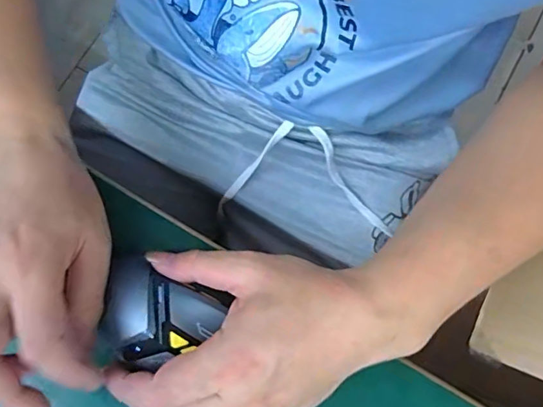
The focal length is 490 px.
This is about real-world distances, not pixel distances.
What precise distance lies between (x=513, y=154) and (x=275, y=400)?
0.197m

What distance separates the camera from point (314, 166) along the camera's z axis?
0.468 meters

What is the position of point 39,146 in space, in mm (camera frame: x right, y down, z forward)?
(-140, -35, 279)

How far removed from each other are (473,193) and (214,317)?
16.7cm

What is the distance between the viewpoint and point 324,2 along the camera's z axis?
1.083 ft

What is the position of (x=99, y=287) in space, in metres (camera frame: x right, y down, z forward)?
(-0.100, 0.049, 0.272)

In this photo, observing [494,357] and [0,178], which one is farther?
[494,357]

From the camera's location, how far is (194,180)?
1.581 ft

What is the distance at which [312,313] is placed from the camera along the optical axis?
26.2 cm

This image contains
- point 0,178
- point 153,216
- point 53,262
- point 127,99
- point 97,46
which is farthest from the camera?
point 97,46

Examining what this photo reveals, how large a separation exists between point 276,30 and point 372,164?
0.592ft

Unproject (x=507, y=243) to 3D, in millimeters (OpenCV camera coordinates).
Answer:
(132, 22, 296)

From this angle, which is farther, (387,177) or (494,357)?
(387,177)

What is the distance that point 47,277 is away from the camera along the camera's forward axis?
9.25 inches

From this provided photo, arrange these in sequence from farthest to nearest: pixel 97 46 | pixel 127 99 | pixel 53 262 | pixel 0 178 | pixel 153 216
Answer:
pixel 97 46 > pixel 127 99 > pixel 153 216 > pixel 0 178 > pixel 53 262

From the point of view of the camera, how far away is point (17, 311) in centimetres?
22.8

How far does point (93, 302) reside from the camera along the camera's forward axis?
26.9 cm

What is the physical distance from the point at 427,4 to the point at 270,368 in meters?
0.219

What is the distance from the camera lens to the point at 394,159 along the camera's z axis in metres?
0.462

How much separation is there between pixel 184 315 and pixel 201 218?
0.222 metres

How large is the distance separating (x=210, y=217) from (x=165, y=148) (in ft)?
0.282

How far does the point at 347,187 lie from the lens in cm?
47.1

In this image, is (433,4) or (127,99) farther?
(127,99)
